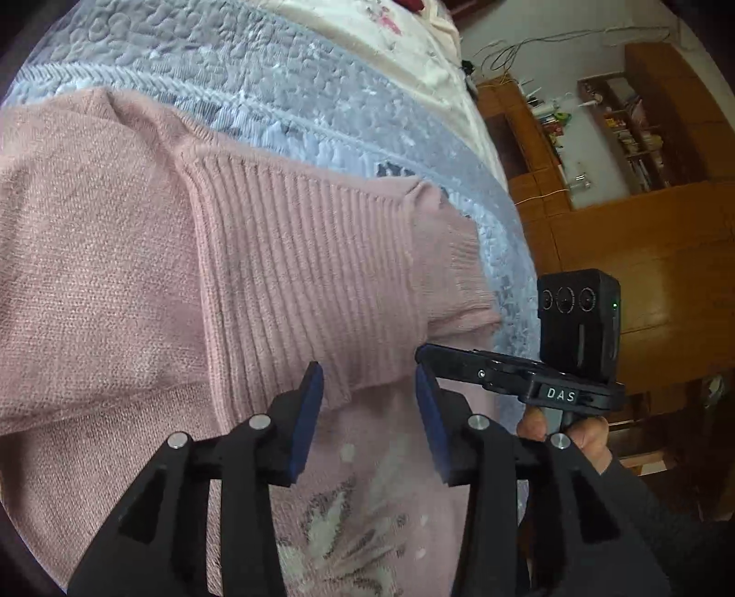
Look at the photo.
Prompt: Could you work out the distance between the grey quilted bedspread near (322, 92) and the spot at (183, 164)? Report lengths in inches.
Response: 7.6 inches

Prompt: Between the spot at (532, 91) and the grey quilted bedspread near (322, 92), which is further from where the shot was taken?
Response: The spot at (532, 91)

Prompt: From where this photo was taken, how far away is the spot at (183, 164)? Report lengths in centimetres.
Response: 11.2 centimetres

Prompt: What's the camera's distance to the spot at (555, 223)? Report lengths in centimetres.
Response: 136.8 centimetres

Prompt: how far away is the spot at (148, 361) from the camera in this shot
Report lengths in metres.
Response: 0.092 metres

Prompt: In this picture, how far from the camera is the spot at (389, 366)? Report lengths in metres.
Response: 0.199 metres

